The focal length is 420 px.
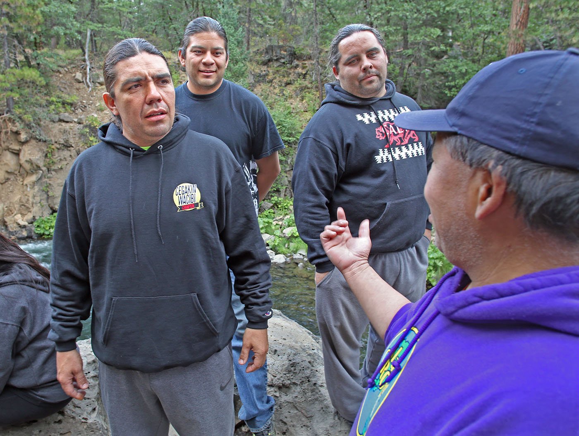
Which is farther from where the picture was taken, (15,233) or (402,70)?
(402,70)

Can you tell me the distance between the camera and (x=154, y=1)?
2214 centimetres

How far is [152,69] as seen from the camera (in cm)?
203

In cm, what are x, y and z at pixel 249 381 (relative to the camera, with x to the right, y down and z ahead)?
(-25, 102, 261)

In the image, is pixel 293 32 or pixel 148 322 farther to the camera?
pixel 293 32

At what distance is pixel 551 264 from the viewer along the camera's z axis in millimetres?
922

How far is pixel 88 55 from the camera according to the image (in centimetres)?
1836

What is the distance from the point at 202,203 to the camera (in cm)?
193

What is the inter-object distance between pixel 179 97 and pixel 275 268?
6705mm

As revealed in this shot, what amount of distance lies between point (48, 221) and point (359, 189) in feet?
44.0

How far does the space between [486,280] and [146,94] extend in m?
1.69

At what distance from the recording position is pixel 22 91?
14312 mm

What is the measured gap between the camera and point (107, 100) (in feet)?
6.93

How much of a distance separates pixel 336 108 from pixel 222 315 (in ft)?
4.98

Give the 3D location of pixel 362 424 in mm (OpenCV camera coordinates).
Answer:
(227, 642, 1305)

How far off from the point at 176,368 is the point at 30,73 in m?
14.9

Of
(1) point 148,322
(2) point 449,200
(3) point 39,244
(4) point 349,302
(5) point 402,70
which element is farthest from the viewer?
(5) point 402,70

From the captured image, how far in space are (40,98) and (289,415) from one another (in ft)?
52.4

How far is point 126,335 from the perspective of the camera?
188 centimetres

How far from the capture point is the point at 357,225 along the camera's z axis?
2.70 meters

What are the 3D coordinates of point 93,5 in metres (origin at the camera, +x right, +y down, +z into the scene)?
(-9.68, -10.49, 20.77)

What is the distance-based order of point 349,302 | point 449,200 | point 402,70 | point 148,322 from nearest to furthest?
point 449,200 → point 148,322 → point 349,302 → point 402,70

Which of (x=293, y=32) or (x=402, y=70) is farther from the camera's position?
(x=293, y=32)
